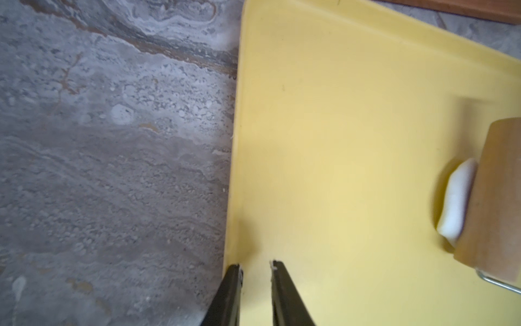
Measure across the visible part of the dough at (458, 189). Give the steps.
Actual size ≈ 5.9 cm
Opposite edges: (447, 239), (466, 160)
Size in the image = √((466 − 447)² + (239 − 160)²) = 81 px
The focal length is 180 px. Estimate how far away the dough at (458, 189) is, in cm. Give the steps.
Distance = focal length × actual size / size in the image = 180 × 5.9 / 81 = 13.1 cm
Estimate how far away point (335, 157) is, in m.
0.12
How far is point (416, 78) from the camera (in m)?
0.14
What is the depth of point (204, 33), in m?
0.11
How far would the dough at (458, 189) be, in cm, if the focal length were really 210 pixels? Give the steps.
Distance = focal length × actual size / size in the image = 210 × 5.9 / 81 = 15.3 cm
